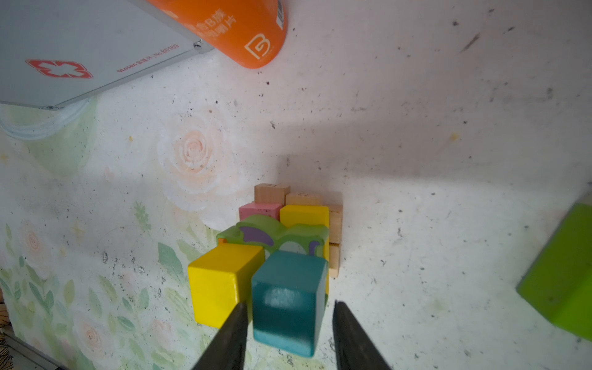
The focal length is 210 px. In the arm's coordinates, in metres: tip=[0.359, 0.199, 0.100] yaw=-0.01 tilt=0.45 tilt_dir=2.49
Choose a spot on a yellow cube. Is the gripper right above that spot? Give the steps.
Yellow cube: pixel (220, 273)
Going straight down, the gripper lands at: (287, 314)
Gap right in the image ≈ -0.031 m
Gap up in the image ≈ 0.017 m
Image right, in the arm's axes = (cos(yaw), sin(yaw)) = (cos(-0.01), sin(-0.01)) = (1.000, -0.010)
Image up, in the arm's axes = (-sin(yaw), cos(yaw)) = (0.010, 1.000)
Move = gap right × image right + gap up × image up = -0.031 × (1.000, -0.010) + 0.017 × (0.010, 1.000) = (-0.031, 0.017) m
Goal = tip + move = (0.359, 0.199) + (-0.031, 0.017) = (0.328, 0.216) m
Distance to move = √((-0.031)² + 0.017²) = 0.035 m
Lined up (within 0.02 m)? 0.035 ≥ 0.02, so no
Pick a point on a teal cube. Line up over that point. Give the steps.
Teal cube: pixel (288, 280)
Going straight down, the gripper lands at: (287, 314)
Gap right in the image ≈ 0.001 m
Gap up in the image ≈ 0.017 m
Image right, in the arm's axes = (cos(yaw), sin(yaw)) = (cos(-0.01), sin(-0.01)) = (1.000, -0.010)
Image up, in the arm's axes = (-sin(yaw), cos(yaw)) = (0.010, 1.000)
Move = gap right × image right + gap up × image up = 0.001 × (1.000, -0.010) + 0.017 × (0.010, 1.000) = (0.001, 0.017) m
Goal = tip + move = (0.359, 0.199) + (0.001, 0.017) = (0.360, 0.216) m
Distance to move = √(0.001² + 0.017²) = 0.017 m
Lined up before the move (within 0.02 m)? 0.017 < 0.02, so yes
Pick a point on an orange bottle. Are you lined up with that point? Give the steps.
Orange bottle: pixel (243, 27)
Going straight down, the gripper lands at: (287, 314)
Gap right in the image ≈ -0.043 m
Gap up in the image ≈ 0.134 m
Image right, in the arm's axes = (cos(yaw), sin(yaw)) = (cos(-0.01), sin(-0.01)) = (1.000, -0.010)
Image up, in the arm's axes = (-sin(yaw), cos(yaw)) = (0.010, 1.000)
Move = gap right × image right + gap up × image up = -0.043 × (1.000, -0.010) + 0.134 × (0.010, 1.000) = (-0.042, 0.134) m
Goal = tip + move = (0.359, 0.199) + (-0.042, 0.134) = (0.317, 0.333) m
Distance to move = √((-0.042)² + 0.134²) = 0.140 m
Lined up (within 0.02 m)? 0.140 ≥ 0.02, so no
